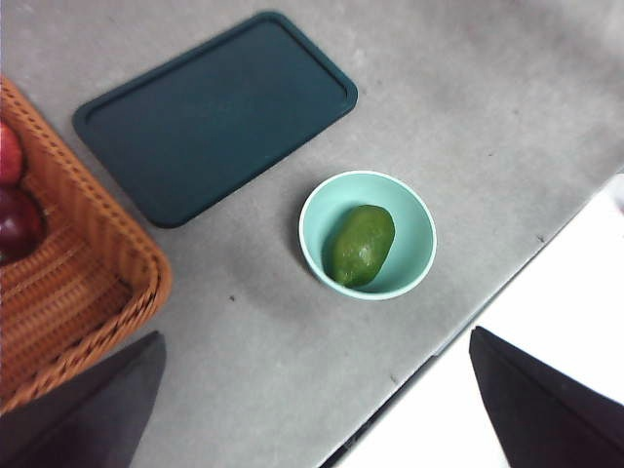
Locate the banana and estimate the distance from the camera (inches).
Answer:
I don't see any banana in this image.
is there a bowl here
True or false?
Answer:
true
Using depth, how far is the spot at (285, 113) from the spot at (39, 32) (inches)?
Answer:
Somewhere around 11.1 inches.
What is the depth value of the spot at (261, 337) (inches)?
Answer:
That's 15.2 inches.
